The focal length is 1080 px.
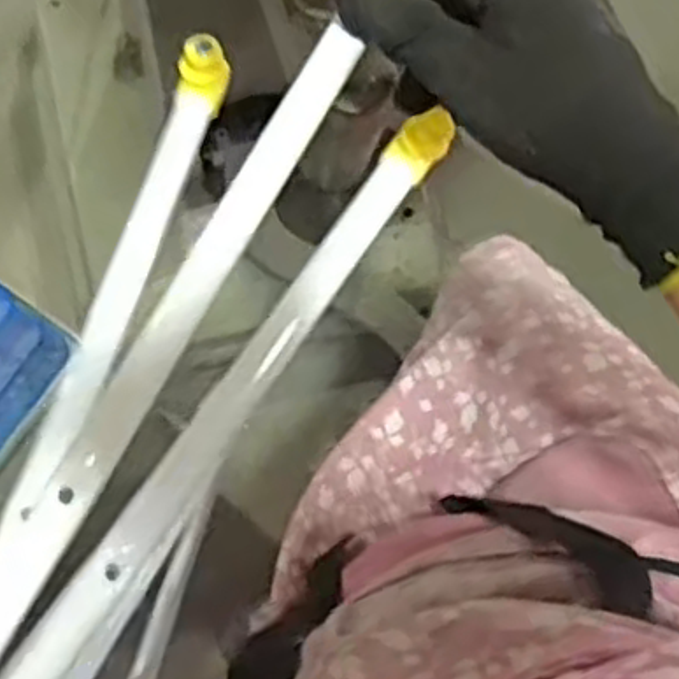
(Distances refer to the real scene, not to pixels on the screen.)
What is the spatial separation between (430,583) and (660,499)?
162 mm

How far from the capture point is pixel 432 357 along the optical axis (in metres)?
0.744

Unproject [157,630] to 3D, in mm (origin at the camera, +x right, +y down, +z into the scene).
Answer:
(-137, 215, 821)

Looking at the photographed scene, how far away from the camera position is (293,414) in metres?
1.413

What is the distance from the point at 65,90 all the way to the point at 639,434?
3.204 feet

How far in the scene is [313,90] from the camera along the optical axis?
1.317ft

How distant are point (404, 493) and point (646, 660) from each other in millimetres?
465

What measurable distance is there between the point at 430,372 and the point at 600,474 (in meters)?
0.160

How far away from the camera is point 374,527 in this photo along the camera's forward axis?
0.721m

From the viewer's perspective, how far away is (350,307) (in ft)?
4.085

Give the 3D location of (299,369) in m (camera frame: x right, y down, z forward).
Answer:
(-0.053, 0.037, 1.398)

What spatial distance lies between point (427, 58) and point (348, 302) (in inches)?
33.71

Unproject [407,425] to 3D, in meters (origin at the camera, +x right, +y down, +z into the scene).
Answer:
(0.044, 0.056, 0.743)

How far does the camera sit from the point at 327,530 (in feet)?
2.427

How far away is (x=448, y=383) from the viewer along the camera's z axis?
73.1 centimetres

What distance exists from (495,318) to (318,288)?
30.5 centimetres

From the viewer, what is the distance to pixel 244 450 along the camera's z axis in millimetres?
1400

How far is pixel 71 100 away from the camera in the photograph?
1.369 metres
